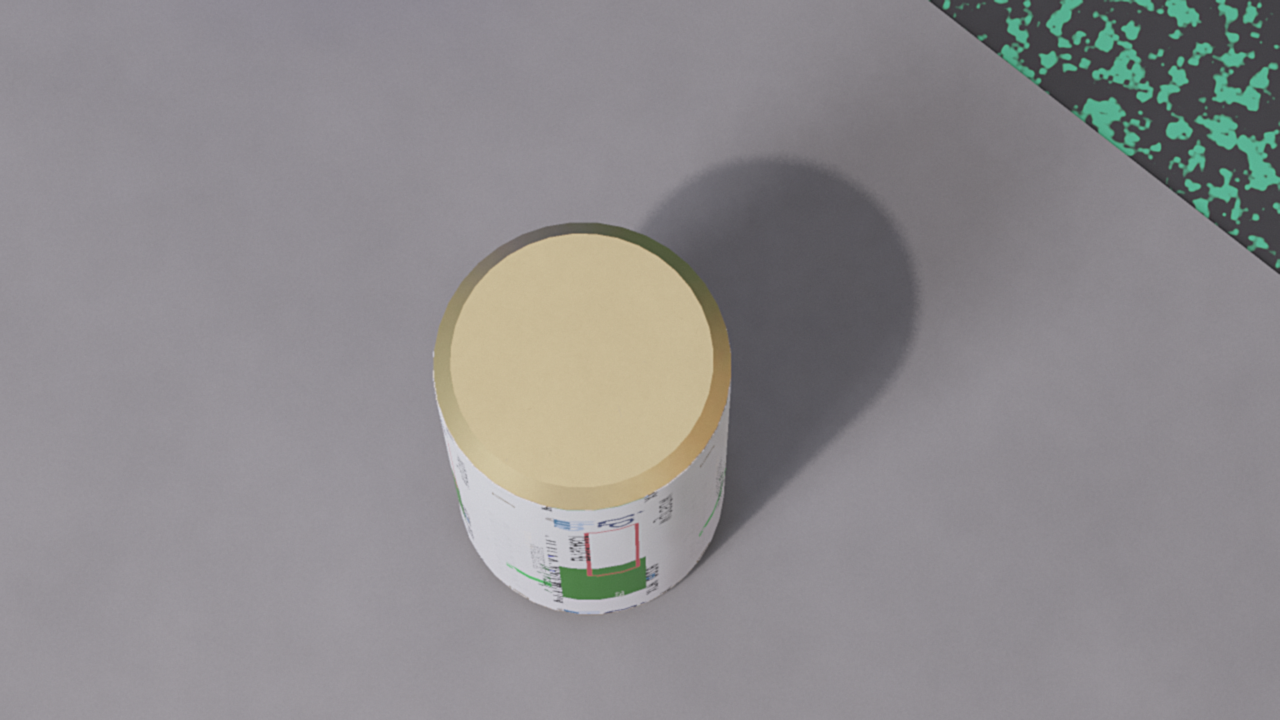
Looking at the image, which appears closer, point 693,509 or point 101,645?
point 693,509

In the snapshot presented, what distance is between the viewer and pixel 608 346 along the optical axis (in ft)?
2.83

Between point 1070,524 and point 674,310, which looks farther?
point 1070,524

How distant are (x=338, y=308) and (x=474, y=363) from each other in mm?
137

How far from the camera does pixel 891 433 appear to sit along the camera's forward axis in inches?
38.66

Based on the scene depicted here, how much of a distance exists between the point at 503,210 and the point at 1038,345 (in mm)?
140

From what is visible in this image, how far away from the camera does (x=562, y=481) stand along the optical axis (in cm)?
85.4

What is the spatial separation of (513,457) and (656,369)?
37 millimetres

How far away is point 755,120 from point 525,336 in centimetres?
16.2

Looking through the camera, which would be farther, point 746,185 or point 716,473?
point 746,185

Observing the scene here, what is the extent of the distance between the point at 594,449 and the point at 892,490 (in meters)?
0.14

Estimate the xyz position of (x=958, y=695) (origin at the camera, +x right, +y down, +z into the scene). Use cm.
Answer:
(7.9, 8.3, 96.4)

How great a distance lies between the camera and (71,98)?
3.303 feet

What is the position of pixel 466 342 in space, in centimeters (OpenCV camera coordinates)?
(-3.8, -0.4, 86.2)

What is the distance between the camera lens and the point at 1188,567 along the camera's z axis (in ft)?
3.19

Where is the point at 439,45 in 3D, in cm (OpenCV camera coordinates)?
(-5.2, -8.1, 101.0)

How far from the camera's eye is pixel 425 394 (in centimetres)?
98.5

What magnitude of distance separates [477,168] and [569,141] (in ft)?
0.08

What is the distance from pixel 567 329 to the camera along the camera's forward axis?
2.830 feet

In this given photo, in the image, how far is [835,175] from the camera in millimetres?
1000

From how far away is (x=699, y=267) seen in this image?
994 mm
